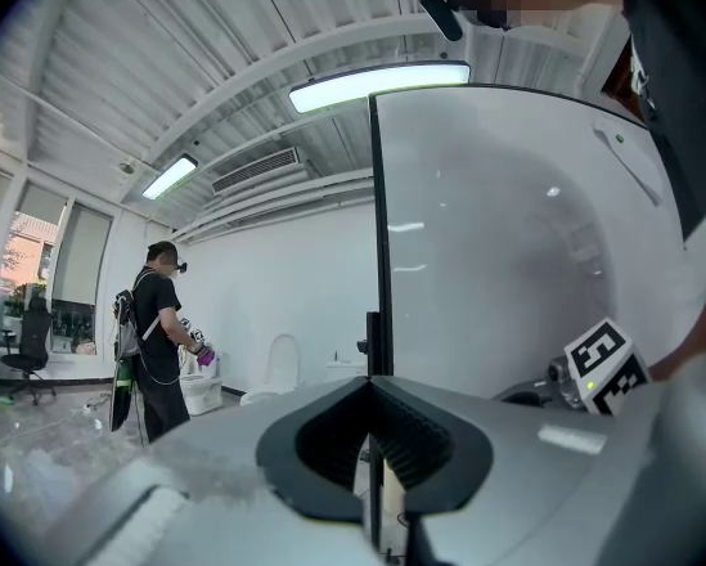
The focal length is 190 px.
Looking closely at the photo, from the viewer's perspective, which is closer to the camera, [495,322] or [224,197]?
[495,322]

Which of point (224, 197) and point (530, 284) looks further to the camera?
point (224, 197)

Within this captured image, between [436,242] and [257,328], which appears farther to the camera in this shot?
[257,328]

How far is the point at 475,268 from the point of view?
29.0cm

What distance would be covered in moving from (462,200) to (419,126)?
20.9 centimetres

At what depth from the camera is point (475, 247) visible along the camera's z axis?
293 millimetres

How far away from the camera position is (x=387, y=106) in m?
0.377

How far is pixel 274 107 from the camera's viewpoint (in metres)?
1.235

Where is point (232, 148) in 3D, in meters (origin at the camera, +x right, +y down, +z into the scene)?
(-1.276, -1.389, 1.597)

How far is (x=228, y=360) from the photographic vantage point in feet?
7.359

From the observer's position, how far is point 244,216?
7.218 feet

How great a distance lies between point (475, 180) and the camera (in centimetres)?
30.3

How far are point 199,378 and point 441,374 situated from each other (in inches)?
111.95

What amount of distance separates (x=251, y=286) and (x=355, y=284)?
1.349 meters

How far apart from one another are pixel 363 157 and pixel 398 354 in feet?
7.083

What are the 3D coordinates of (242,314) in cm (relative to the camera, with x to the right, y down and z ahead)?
(-139.6, 40.4, 227.2)

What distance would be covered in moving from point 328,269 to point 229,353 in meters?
1.742

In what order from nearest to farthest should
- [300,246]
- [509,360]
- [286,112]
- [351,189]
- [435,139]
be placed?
[509,360], [435,139], [286,112], [351,189], [300,246]

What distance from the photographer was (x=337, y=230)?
6.854 ft

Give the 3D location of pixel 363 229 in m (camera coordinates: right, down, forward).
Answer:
(0.108, -0.567, 2.009)

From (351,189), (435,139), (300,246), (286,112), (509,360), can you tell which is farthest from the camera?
(300,246)

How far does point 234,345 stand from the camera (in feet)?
7.368

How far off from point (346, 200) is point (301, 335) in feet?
5.149
